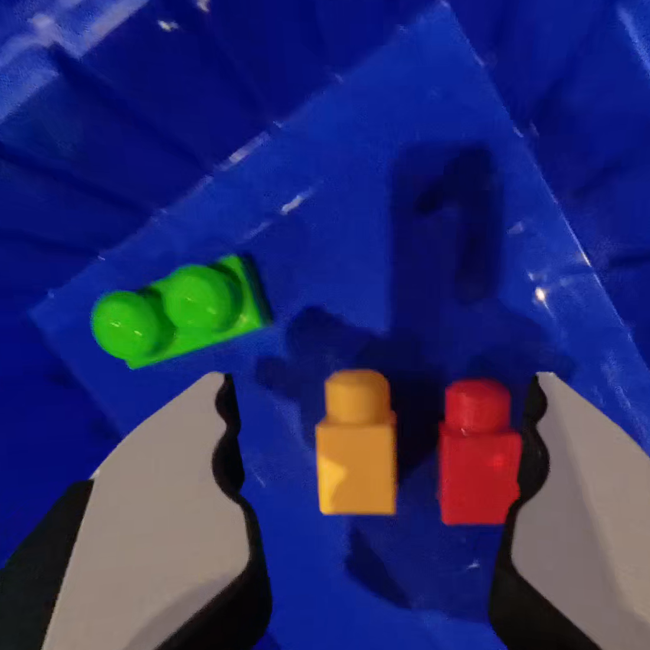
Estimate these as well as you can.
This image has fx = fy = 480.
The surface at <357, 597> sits 226 millimeters from the camera.
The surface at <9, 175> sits 169 millimeters from the camera.
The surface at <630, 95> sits 131 millimeters from the camera.
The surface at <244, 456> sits 235 millimeters from the camera.
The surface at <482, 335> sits 212 millimeters from the camera.
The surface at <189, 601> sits 63 millimeters from the camera.
